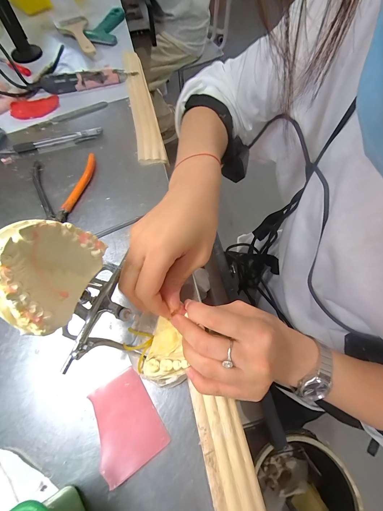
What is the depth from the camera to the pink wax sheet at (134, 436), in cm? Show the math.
Edges: (101, 386), (142, 467)
Physical span across the view ~ 8.2 cm
Apparent span = sqrt((142 - 101)**2 + (467 - 386)**2) = 91 px
Focal length ~ 230 px
Depth = focal length * physical span / apparent span = 230 * 8.2 / 91 = 20.7 cm
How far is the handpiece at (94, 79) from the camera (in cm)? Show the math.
Edges: (40, 86), (137, 74)
Physical span across the view ~ 17.9 cm
Apparent span = sqrt((137 - 40)**2 + (86 - 74)**2) = 98 px
Depth = focal length * physical span / apparent span = 230 * 17.9 / 98 = 42.0 cm
